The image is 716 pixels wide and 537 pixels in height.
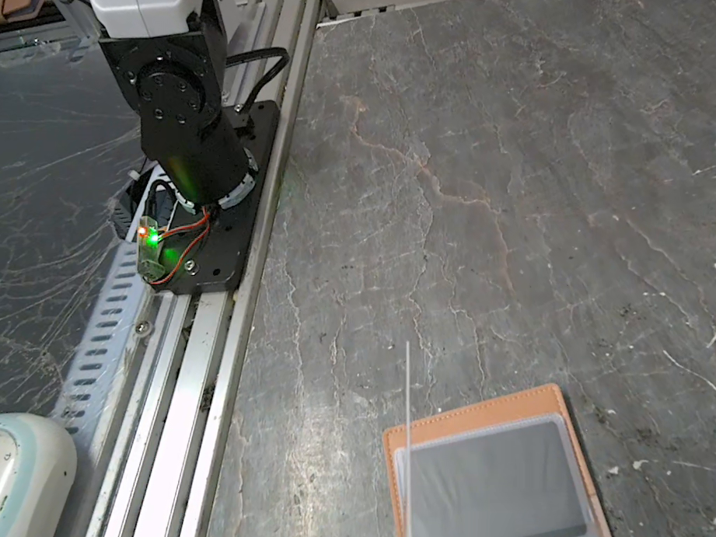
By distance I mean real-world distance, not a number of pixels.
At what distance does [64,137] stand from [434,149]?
15.46 inches

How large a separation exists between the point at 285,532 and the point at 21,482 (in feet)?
0.492

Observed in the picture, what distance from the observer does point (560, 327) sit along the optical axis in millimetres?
313

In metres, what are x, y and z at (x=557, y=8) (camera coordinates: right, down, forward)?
(0.196, -0.238, 0.499)

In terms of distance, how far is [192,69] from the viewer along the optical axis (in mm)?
349

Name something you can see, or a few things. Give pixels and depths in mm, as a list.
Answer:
- dark credit card [498, 488]: 261 mm
- tan card holder [571, 440]: 263 mm

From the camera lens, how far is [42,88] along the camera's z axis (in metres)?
0.650

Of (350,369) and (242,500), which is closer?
(242,500)

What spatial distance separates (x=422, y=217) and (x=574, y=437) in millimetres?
186

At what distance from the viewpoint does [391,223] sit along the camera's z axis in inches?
15.66

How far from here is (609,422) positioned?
0.898 ft

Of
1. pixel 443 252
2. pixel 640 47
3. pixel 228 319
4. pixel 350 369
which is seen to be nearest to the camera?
pixel 350 369

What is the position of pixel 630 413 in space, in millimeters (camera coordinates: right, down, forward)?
(151, 75, 273)

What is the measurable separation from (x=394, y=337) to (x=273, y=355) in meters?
0.083

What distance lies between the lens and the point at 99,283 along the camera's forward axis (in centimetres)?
43.9

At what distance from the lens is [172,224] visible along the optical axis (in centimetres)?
42.7

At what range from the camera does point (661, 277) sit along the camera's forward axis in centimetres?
31.2

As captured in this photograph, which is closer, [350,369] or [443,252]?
[350,369]
